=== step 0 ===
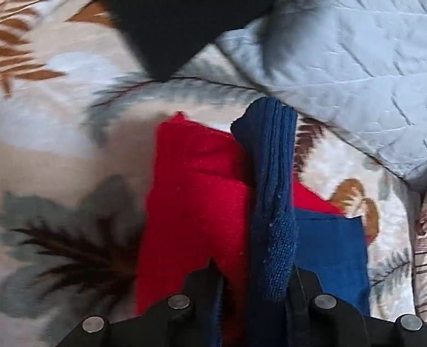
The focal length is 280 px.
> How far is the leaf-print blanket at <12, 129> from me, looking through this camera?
Looks like 0.181 m.
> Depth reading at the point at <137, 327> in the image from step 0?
The point at <137, 327> in the image from step 0 sits about 0.072 m away.
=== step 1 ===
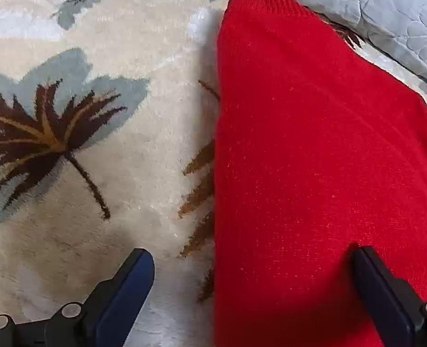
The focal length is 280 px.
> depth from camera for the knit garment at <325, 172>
Close to 0.123 m.
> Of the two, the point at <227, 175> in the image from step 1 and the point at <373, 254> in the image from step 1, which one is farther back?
That's the point at <227, 175> in the image from step 1.
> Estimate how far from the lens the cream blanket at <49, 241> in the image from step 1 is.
It's 0.124 m away.
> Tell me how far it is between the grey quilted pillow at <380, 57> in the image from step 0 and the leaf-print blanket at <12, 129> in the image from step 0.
I'd say 0.387 m.
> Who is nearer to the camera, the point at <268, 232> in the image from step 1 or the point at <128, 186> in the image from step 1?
The point at <268, 232> in the image from step 1 is nearer.
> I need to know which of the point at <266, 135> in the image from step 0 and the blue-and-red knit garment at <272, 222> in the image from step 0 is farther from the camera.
Probably the point at <266, 135> in the image from step 0.
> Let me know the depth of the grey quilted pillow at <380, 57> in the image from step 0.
Depth: 0.279 m.
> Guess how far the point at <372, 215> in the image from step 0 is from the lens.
That's 0.380 m.
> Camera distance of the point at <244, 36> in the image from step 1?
About 0.167 m from the camera.
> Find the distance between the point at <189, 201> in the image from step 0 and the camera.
0.109 m.
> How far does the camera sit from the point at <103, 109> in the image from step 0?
Maybe 0.228 m.
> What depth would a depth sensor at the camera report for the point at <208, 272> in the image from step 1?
Roughly 0.141 m from the viewpoint.
